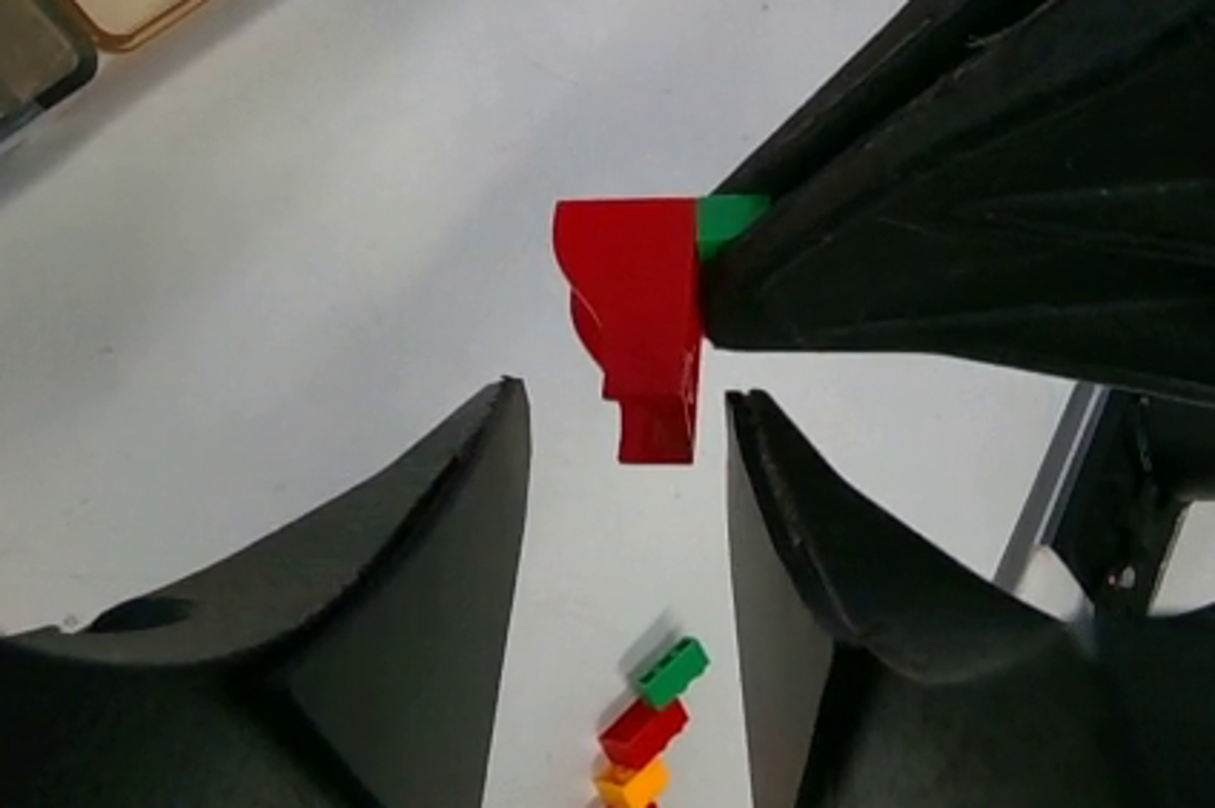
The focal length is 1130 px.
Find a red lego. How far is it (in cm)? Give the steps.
Pixel: (628, 247)
Edge pixels: (623, 202), (635, 462)
Apparent size = sqrt((635 - 623)^2 + (462 - 202)^2) = 260 px
Real size ≈ 3.4 cm
Distance from the camera = focal length * real size / apparent size = 1130 * 3.4 / 260 = 14.8 cm
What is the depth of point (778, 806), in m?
0.091
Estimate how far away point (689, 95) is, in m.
0.417
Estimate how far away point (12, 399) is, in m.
0.263
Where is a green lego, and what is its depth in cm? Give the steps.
Pixel: (686, 657)
Edge pixels: (646, 697), (702, 648)
Apparent size = sqrt((702 - 646)^2 + (697 - 648)^2) = 74 px
Real size ≈ 2.4 cm
Distance from the camera = focal length * real size / apparent size = 1130 * 2.4 / 74 = 36.6 cm
